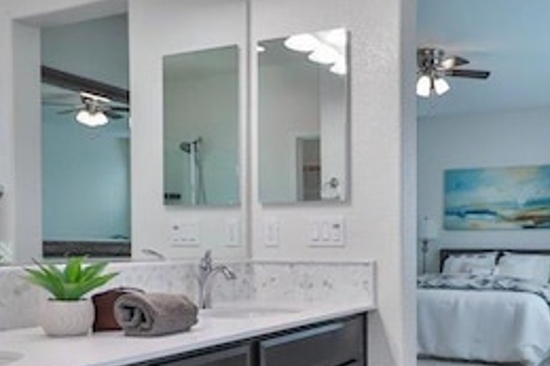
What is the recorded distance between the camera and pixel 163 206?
7.89 ft

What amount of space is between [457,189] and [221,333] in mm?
5856

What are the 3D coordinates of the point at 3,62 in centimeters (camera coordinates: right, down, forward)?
(-71, -31, 189)

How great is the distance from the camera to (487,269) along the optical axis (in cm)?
620

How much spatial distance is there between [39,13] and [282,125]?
918 mm

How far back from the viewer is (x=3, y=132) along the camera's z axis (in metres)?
1.88

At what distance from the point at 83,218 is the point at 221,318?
54cm

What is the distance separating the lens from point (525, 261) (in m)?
6.08

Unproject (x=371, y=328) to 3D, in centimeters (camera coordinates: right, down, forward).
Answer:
(37, 56, 222)

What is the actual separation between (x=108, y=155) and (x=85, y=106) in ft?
0.58

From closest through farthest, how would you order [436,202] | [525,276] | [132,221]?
[132,221]
[525,276]
[436,202]

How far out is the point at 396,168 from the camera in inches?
87.1

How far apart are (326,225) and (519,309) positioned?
2.92 meters

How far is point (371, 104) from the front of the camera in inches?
90.5

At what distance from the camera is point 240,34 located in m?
2.64

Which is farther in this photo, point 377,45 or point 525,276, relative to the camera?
point 525,276

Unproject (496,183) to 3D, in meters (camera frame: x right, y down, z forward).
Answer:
(2.57, -0.01, 6.67)

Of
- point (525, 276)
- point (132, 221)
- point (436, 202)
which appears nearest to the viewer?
point (132, 221)

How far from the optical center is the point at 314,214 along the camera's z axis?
2413mm

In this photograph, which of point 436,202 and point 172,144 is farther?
point 436,202

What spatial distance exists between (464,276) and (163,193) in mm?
4208

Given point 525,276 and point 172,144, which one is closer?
point 172,144

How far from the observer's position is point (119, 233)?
7.22ft
